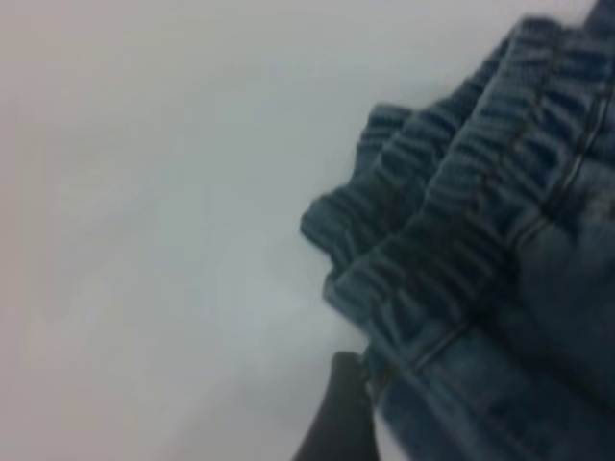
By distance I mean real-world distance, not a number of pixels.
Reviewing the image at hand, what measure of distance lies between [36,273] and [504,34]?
0.343 m

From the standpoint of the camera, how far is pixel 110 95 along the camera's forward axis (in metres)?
0.425

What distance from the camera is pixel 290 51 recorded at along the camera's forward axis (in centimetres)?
33.9

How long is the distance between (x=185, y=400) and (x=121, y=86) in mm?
228

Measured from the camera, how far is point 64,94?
17.99 inches

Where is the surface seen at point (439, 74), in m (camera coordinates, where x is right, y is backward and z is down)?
(0.066, -0.283, -0.078)

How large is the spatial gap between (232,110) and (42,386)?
0.224m

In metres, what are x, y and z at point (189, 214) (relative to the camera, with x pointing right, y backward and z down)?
(-0.068, -0.353, -0.013)

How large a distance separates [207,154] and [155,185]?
45mm

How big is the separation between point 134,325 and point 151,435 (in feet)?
0.217

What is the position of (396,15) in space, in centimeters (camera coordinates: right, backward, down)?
(4.8, -30.5, -11.4)

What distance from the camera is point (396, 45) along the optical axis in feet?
0.985

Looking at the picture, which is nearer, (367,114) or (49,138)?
(367,114)

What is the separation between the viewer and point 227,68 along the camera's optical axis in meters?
0.365

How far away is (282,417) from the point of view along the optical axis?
289mm

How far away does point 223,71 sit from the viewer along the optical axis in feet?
1.203

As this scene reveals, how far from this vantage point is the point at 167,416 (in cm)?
33.0

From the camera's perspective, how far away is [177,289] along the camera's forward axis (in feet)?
1.132

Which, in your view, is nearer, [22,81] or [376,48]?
[376,48]

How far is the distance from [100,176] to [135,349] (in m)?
0.129
